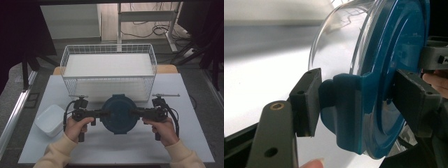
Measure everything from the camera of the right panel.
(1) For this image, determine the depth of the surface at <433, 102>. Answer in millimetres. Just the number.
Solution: 73
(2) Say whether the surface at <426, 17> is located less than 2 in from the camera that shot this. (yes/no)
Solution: No.
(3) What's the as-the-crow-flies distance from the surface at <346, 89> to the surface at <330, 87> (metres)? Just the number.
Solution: 0.014
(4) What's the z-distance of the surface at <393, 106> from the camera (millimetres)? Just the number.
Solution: 127
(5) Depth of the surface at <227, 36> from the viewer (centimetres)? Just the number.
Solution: 19.9
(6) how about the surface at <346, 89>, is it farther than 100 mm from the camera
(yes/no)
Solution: No.
